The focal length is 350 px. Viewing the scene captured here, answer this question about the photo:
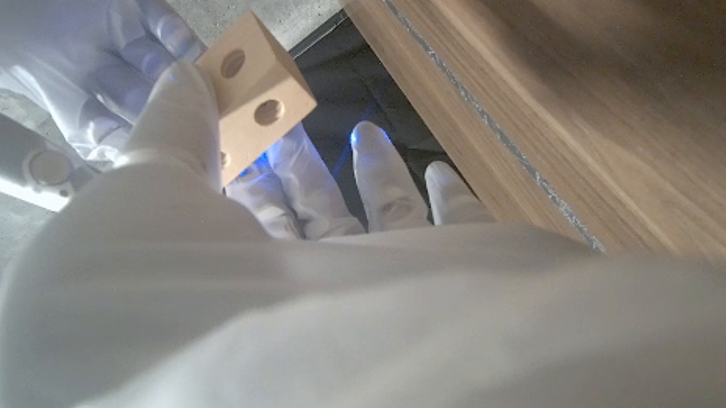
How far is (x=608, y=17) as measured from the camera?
0.419ft

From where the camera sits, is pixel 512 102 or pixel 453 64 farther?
pixel 453 64

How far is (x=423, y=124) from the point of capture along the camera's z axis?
0.604 metres

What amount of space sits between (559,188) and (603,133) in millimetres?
84

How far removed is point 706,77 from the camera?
110 mm

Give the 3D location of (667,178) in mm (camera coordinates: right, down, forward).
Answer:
(119, -9, 149)

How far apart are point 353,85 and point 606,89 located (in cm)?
58.5

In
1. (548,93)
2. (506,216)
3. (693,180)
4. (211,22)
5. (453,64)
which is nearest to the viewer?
(693,180)

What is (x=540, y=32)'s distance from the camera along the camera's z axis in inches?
6.60

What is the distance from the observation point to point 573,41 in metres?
0.151

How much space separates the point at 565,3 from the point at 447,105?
0.259 metres

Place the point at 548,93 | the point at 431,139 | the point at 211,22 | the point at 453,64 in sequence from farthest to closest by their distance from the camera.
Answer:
the point at 211,22, the point at 431,139, the point at 453,64, the point at 548,93

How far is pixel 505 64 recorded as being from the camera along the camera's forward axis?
219 mm

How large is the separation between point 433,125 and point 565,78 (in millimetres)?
376

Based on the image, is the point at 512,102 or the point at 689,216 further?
the point at 512,102

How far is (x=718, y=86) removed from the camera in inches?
4.24

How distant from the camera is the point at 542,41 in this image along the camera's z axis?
17.0 cm

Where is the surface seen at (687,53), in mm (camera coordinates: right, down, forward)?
(93, -40, 110)

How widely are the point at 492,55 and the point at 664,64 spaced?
116 millimetres

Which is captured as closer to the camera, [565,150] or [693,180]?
[693,180]

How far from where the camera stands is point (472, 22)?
8.91 inches

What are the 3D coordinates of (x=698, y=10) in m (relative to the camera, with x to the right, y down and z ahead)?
(0.087, -0.047, 0.100)

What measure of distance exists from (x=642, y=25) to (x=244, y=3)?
76.2 cm
